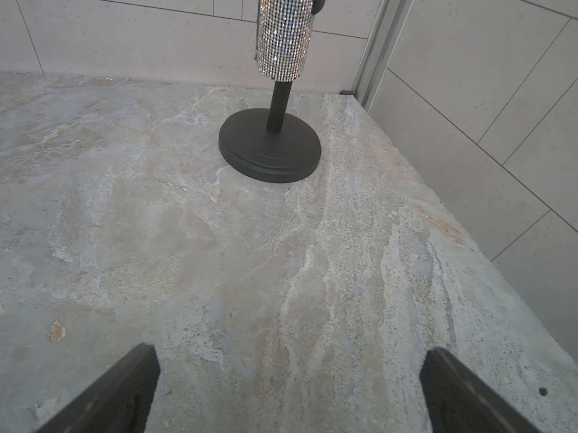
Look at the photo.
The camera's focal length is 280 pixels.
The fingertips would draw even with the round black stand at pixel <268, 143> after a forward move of 22.4 cm.
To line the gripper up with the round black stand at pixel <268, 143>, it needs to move 2.6 cm to the left.
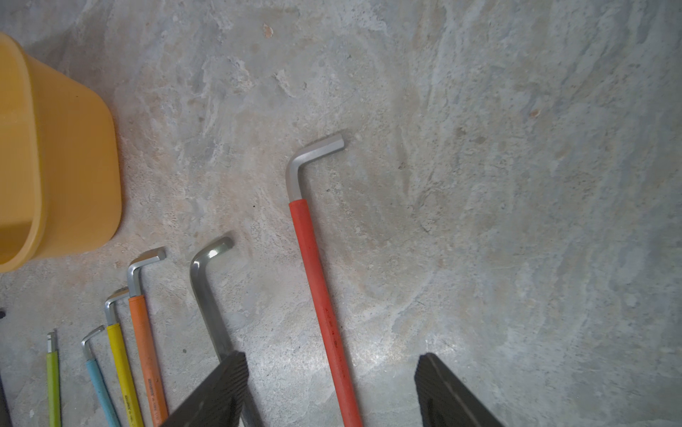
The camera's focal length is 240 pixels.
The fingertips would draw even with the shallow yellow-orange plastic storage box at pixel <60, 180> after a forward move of 10.0 cm.
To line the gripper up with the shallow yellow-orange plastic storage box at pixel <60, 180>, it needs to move 19.5 cm to the left.
